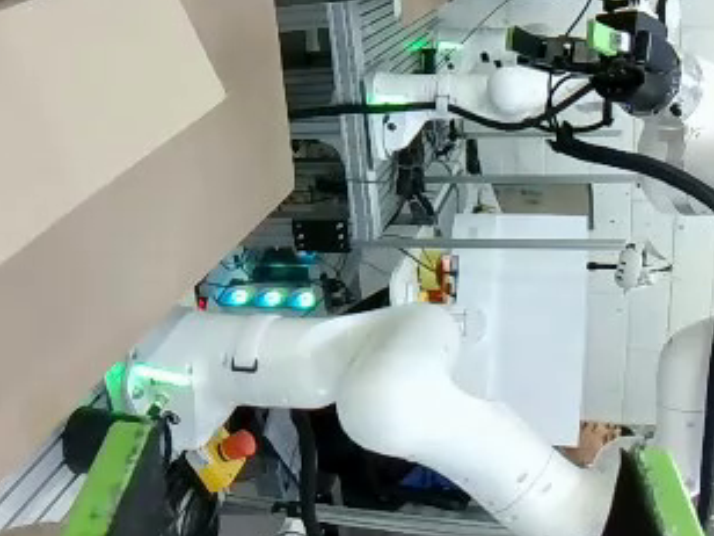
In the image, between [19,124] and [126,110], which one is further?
[126,110]

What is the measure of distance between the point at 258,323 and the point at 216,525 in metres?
0.393

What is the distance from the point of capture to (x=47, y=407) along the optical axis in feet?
2.190

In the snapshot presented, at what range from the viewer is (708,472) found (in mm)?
871

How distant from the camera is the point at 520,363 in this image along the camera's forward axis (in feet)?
7.186

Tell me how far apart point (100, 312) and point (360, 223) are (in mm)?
1324

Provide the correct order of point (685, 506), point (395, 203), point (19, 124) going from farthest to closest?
point (395, 203) > point (19, 124) > point (685, 506)

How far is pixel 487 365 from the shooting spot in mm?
2208

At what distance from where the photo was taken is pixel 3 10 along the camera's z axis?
452 millimetres

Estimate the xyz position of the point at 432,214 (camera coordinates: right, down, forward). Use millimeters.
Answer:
(210, -148, 2336)

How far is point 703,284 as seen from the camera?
11.955 feet

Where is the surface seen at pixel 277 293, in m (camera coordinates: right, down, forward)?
(-0.238, 0.077, 2.509)

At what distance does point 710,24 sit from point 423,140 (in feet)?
5.781

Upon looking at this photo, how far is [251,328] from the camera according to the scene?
3.231 ft

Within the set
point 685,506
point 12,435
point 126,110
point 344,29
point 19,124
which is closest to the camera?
point 685,506

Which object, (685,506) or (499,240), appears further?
(499,240)

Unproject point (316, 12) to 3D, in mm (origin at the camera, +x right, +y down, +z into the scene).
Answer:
(-89, -570, 1824)

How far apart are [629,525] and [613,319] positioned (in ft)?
12.701

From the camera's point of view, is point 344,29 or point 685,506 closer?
point 685,506

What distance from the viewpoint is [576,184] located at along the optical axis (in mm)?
2922

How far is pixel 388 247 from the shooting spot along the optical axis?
2.090 meters

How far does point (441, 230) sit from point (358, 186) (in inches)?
17.41

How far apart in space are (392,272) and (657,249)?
1.753m
